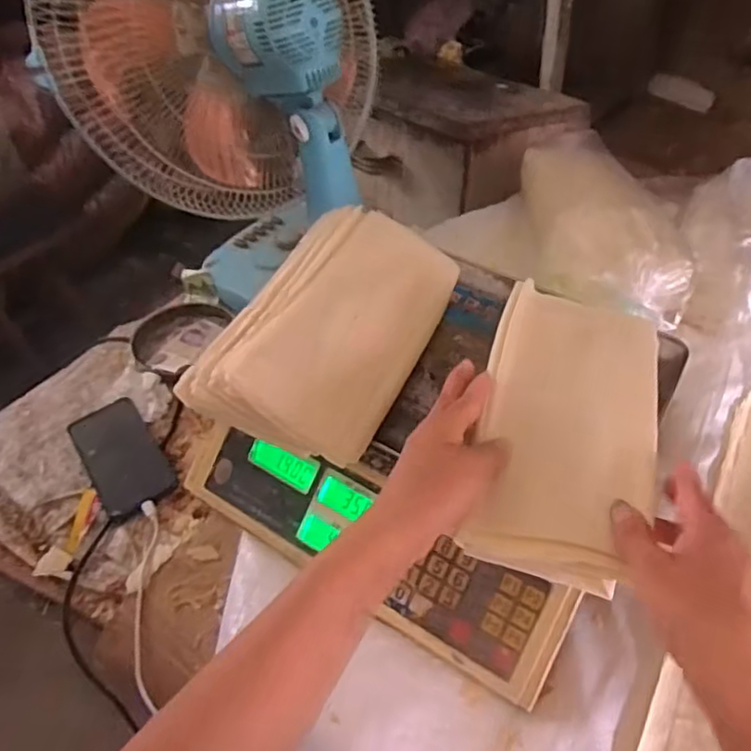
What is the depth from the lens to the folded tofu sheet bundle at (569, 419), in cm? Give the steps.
Edge pixels: (597, 306), (549, 581)
Physical size parallel to the image plane ≈ 20.3 cm
Apparent size = √((597 - 549)² + (581 - 306)²) = 279 px
Focal length ≈ 640 px
Depth = focal length · physical size / apparent size = 640 · 20.3 / 279 = 46.6 cm
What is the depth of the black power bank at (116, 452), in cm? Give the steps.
Edge pixels: (85, 415), (137, 512)
Physical size parallel to the image plane ≈ 12.1 cm
Apparent size = √((137 - 85)² + (512 - 415)²) = 110 px
Depth = focal length · physical size / apparent size = 640 · 12.1 / 110 = 70.4 cm
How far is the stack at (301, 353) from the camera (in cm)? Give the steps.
Edge pixels: (384, 214), (253, 436)
Physical size parallel to the image plane ≈ 21.2 cm
Apparent size = √((384 - 253)² + (436 - 214)²) = 258 px
Depth = focal length · physical size / apparent size = 640 · 21.2 / 258 = 52.6 cm
